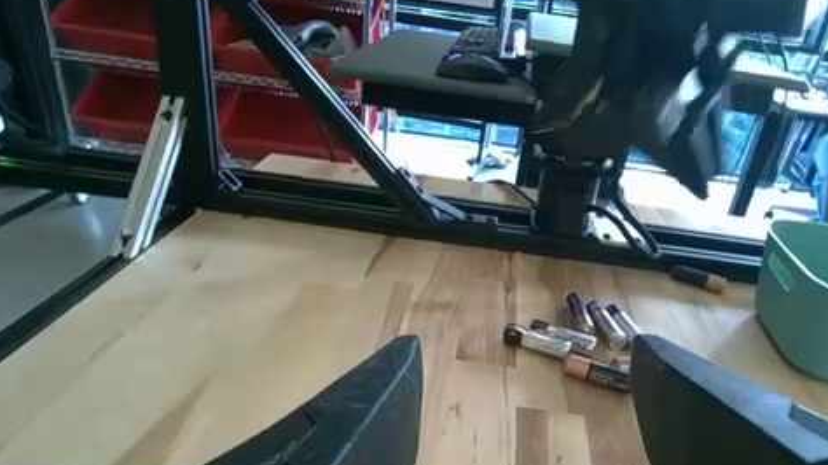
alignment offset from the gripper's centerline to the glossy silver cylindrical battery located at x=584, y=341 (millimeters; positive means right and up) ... (65, -146)
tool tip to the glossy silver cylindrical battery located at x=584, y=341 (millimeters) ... 316
